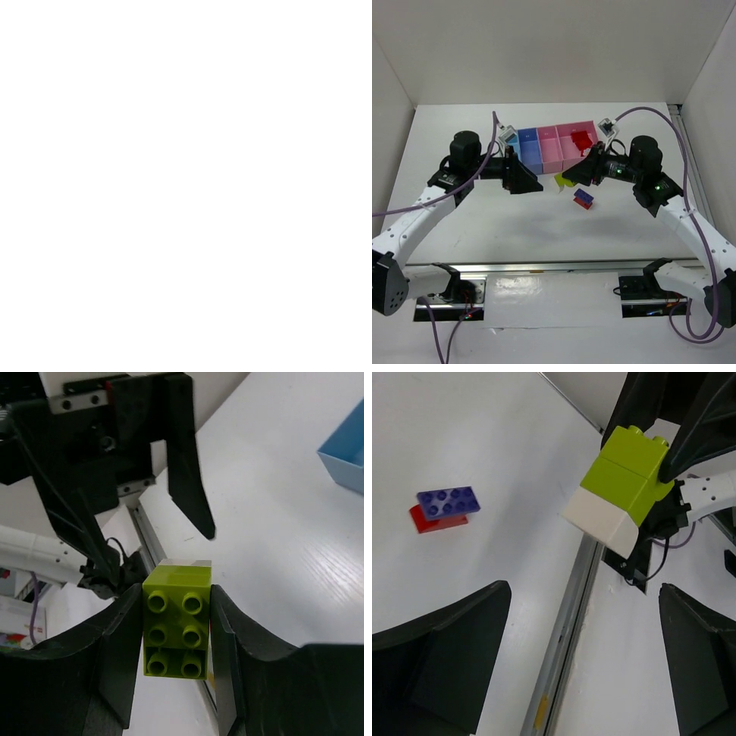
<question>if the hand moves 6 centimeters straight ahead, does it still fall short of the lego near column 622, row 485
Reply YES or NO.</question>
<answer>NO</answer>
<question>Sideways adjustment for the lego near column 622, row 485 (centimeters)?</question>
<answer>right: 2.1</answer>
